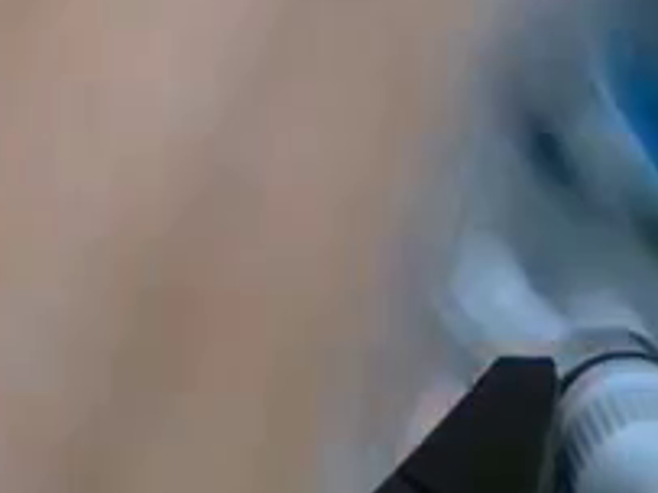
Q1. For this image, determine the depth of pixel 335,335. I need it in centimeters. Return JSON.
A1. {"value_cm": 23.1}

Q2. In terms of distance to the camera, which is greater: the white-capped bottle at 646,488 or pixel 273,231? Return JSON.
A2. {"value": "pixel 273,231"}

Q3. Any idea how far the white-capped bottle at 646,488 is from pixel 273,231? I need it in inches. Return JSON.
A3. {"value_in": 5.9}

